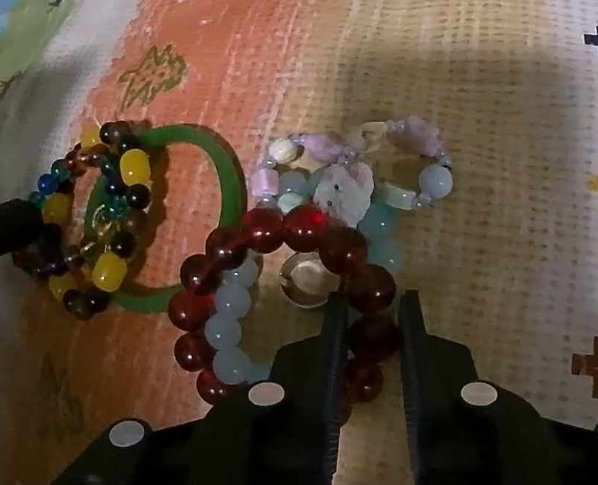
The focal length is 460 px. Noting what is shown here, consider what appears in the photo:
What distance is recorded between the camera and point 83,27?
0.235 metres

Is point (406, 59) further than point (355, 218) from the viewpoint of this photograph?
Yes

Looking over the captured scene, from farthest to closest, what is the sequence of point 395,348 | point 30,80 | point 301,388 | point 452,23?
point 30,80
point 452,23
point 395,348
point 301,388

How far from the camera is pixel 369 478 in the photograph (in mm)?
118

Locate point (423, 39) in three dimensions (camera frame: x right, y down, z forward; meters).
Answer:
(0.045, -0.076, 0.153)

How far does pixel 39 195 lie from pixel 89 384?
89 mm

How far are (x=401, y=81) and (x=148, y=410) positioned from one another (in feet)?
0.485

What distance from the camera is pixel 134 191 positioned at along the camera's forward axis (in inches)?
6.31

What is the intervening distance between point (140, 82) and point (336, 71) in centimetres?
9.8

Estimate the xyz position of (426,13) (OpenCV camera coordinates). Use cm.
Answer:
(4.7, -8.9, 15.6)

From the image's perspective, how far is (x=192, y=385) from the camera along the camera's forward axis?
146 millimetres

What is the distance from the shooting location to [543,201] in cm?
12.3

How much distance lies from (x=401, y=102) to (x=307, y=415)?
0.111 metres

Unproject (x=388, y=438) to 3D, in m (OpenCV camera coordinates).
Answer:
(0.023, 0.057, 0.120)

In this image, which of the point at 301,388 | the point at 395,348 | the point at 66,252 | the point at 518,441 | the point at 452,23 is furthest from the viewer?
the point at 66,252

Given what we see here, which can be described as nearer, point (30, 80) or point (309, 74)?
point (309, 74)

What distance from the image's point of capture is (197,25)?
0.645 feet

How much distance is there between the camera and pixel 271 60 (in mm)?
173

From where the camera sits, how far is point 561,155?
12.4cm

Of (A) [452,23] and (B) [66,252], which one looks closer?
(A) [452,23]

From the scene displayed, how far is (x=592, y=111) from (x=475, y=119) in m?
0.041

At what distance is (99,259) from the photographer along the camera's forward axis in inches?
6.26
